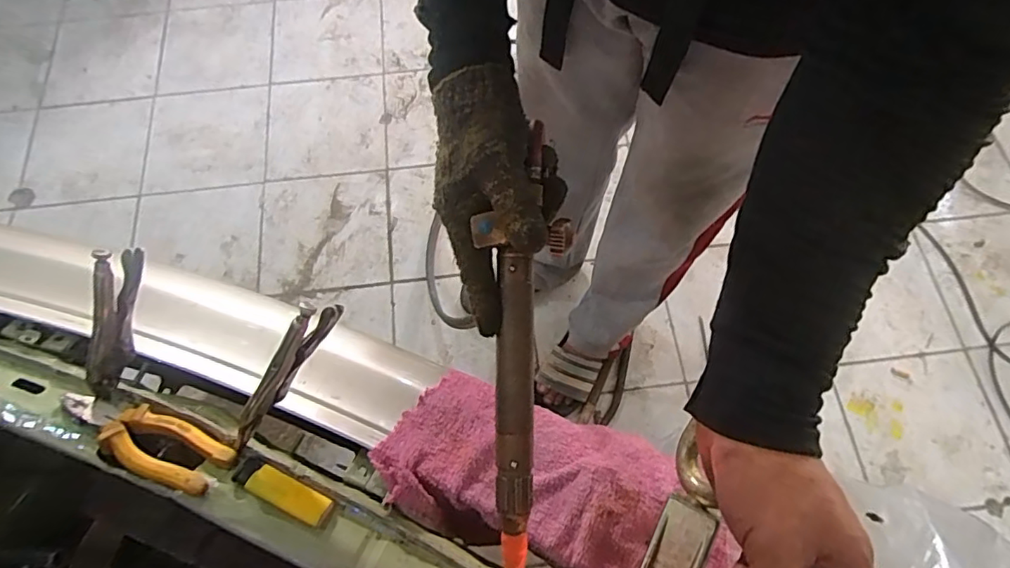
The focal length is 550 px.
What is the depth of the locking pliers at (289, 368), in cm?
42.9
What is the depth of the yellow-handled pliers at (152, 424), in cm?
44.7
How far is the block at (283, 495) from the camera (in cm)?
44.1
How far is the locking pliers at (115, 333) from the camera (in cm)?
45.8
